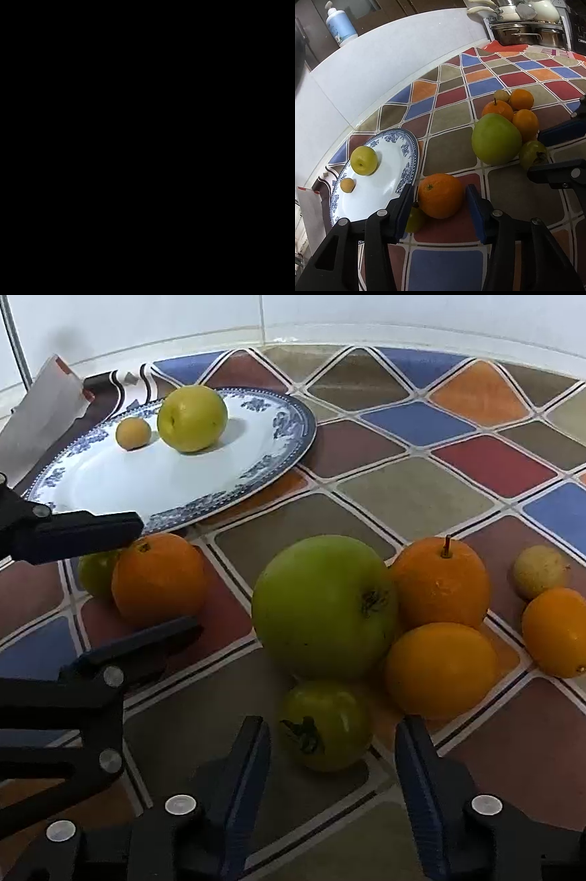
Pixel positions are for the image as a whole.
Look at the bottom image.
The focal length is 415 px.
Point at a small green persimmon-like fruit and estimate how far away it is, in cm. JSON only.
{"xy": [325, 724], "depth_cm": 11.5}
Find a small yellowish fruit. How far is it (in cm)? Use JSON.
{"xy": [539, 571], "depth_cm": 15.9}
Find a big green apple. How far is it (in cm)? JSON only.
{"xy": [325, 607], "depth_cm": 12.2}
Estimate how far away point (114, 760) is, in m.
0.101
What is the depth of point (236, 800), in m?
0.081
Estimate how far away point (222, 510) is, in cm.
20.1
